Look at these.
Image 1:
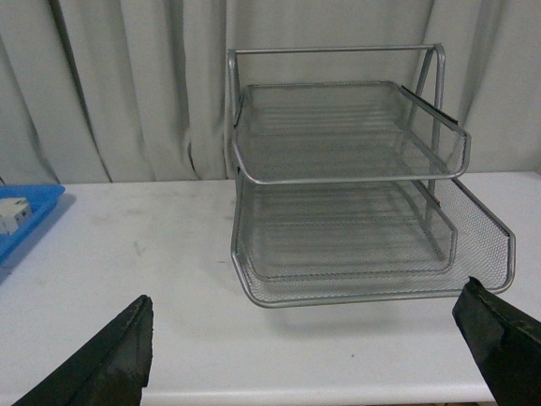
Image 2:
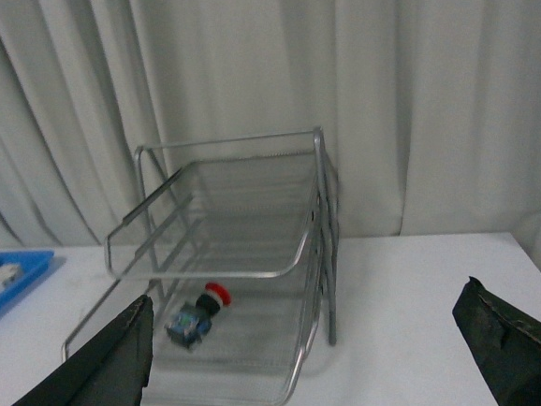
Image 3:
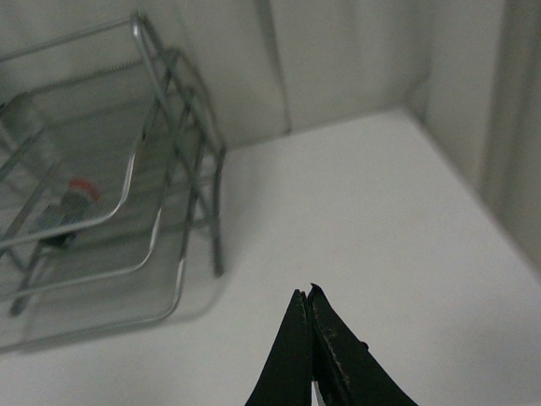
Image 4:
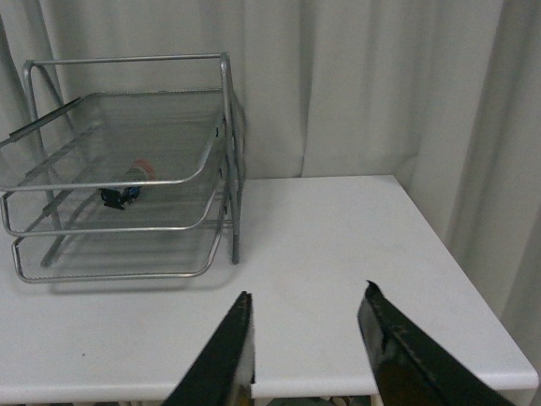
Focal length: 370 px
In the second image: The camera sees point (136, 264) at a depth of 49.3 centimeters.
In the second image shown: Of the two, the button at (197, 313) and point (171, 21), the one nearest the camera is the button at (197, 313).
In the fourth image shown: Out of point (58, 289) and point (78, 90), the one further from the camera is point (78, 90).
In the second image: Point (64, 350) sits 37.9 centimeters from the camera.
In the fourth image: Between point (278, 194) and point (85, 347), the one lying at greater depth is point (278, 194).
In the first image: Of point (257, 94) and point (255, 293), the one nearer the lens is point (255, 293).
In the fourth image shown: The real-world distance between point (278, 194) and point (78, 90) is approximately 39.6 centimeters.
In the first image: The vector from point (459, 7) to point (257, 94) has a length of 34.0 centimeters.
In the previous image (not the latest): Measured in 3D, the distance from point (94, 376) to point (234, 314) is 15.8 centimeters.
